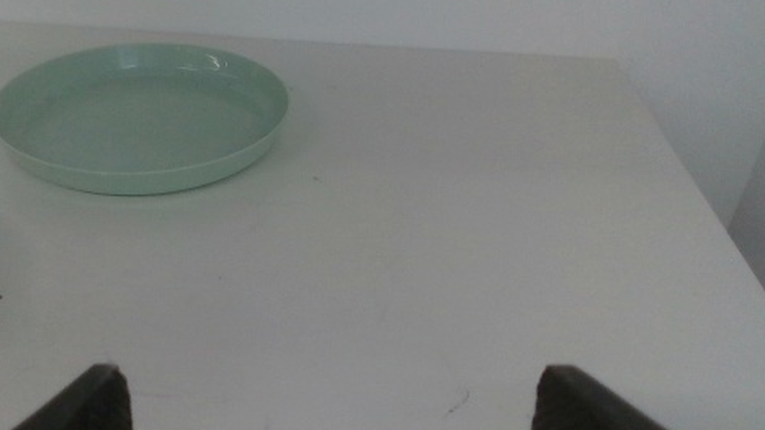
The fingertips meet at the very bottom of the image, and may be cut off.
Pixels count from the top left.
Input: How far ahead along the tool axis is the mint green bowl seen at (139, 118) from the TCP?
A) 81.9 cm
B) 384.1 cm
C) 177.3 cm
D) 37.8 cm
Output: D) 37.8 cm
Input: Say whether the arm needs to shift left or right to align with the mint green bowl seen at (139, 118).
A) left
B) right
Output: A) left
